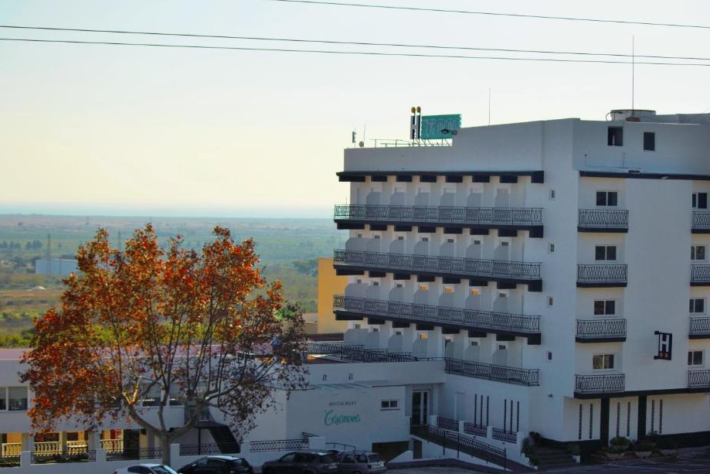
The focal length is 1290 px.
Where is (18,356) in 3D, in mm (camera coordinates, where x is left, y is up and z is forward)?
(20776, -7386, 79327)

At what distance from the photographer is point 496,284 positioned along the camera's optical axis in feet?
259

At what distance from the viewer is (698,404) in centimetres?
7754

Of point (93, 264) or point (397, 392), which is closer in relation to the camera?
point (93, 264)

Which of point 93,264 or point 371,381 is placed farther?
point 371,381

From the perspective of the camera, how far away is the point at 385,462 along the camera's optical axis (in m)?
71.1

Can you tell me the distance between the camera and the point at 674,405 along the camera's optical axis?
250 feet

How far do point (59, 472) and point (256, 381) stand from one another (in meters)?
10.4

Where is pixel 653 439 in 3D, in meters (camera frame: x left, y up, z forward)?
(-17.34, -11.74, 74.54)

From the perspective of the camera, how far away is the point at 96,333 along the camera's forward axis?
204 ft

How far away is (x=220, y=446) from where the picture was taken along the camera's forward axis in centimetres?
7225

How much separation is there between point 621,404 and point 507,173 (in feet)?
50.1

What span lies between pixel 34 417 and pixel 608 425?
32726 mm

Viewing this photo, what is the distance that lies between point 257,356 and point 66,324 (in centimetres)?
1028

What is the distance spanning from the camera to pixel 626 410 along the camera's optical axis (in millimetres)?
74605

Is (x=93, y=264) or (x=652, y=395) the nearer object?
(x=93, y=264)

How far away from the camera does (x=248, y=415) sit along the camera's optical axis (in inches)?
2955

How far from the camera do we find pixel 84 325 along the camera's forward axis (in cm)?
6076

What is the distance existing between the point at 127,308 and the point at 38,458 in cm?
986

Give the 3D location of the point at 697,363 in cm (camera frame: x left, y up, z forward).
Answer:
(-2044, -757, 7679)

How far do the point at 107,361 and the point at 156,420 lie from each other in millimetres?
15677
